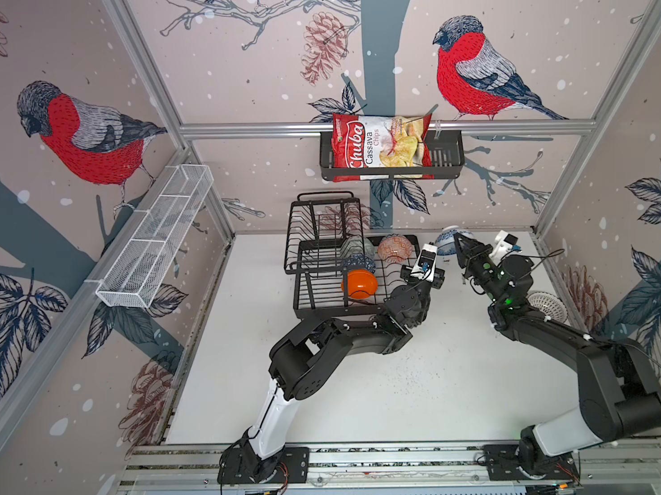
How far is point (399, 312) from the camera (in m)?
0.658
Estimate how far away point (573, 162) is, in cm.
105.5
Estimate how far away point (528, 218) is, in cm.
124.7
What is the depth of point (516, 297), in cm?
69.2
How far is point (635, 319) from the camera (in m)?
0.836
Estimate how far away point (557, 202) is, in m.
1.176
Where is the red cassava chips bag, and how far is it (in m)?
(358, 141), 0.905 m
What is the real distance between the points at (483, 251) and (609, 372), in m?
0.349
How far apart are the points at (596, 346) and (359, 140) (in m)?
0.720
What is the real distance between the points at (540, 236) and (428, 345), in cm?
70.5
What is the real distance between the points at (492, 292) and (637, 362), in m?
0.299
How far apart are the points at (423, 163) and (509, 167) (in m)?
0.365
